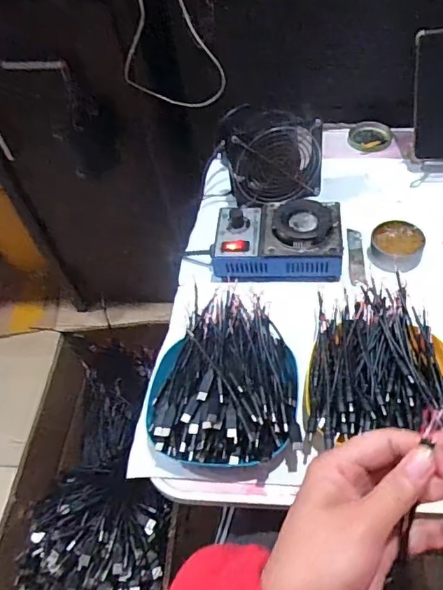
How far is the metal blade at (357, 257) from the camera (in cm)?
63.1
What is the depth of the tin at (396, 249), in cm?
62.1
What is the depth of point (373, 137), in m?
0.793
